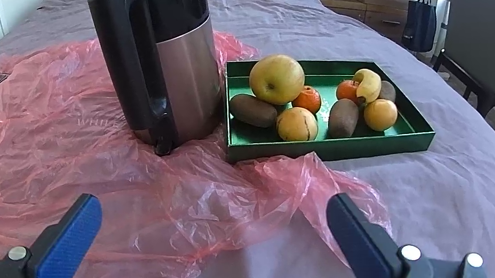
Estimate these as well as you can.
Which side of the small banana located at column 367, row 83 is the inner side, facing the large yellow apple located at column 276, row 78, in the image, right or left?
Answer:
Left
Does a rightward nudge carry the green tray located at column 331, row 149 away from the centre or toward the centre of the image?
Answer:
Away from the centre
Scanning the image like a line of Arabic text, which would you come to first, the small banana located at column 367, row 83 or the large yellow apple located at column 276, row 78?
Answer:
The small banana
